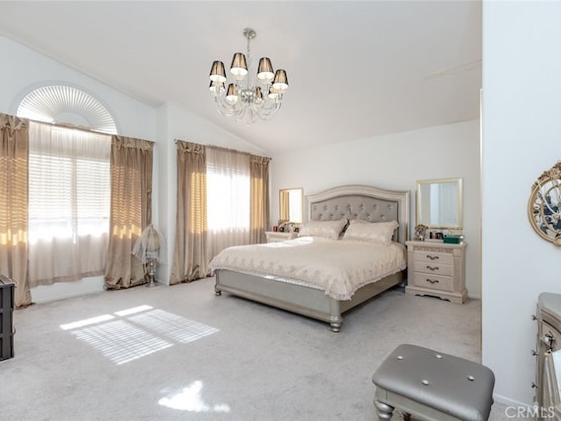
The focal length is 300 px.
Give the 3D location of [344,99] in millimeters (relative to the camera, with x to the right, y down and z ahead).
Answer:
(874, -1508, 3996)

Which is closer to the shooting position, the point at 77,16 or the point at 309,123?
the point at 77,16

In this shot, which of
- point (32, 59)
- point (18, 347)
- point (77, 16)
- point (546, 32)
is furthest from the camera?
point (32, 59)

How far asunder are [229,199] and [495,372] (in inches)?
184

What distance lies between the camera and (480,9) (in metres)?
2.33

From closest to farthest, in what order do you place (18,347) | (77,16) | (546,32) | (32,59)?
1. (546,32)
2. (18,347)
3. (77,16)
4. (32,59)

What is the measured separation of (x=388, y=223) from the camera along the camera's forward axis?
4480 millimetres

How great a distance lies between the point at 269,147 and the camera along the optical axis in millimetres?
6146

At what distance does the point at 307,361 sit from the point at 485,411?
1404 millimetres

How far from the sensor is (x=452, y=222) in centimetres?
426

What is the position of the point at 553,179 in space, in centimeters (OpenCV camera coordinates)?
(159, -18, 170)

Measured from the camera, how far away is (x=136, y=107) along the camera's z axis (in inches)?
192

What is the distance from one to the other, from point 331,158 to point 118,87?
3673mm

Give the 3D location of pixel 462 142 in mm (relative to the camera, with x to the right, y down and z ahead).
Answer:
(2579, -959, 4130)

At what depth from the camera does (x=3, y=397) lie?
1974 millimetres

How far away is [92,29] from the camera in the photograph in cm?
334

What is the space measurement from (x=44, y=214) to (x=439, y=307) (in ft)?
17.1

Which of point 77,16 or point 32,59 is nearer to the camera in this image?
point 77,16

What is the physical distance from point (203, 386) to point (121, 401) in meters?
0.51

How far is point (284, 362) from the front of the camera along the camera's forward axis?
2382mm

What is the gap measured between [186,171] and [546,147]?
14.9ft

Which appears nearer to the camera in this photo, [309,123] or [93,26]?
[93,26]

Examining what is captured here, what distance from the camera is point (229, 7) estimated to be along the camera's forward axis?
2.77 meters
